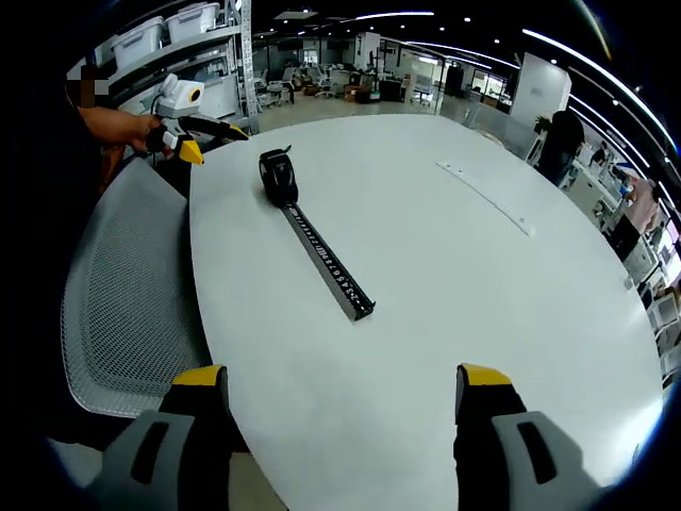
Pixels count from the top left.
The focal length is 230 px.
What depth would a depth sensor at the camera report for the spot at (369, 104)? Roughly is fine.
Answer: 366 cm
How far does the spot at (299, 388) lie from the point of view of this shot? Roughly is fine.
Answer: 20 cm
Estimate the camera's range to the spot at (243, 432). Roughly is fine.
Answer: 16 cm
Depth estimate for the spot at (477, 210), please. Roughly is fine.
Answer: 40 cm
